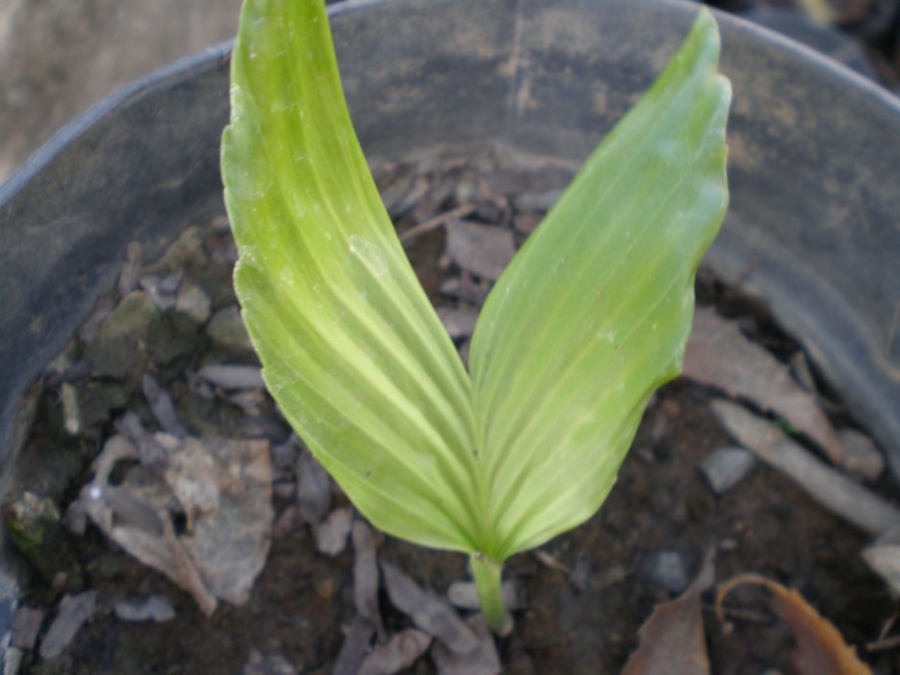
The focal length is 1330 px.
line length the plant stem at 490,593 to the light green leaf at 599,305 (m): 0.062
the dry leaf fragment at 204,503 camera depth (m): 0.265
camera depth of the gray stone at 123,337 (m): 0.264
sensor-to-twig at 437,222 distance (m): 0.302
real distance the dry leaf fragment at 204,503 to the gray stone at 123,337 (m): 0.037
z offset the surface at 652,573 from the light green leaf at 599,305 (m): 0.057
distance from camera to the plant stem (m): 0.245
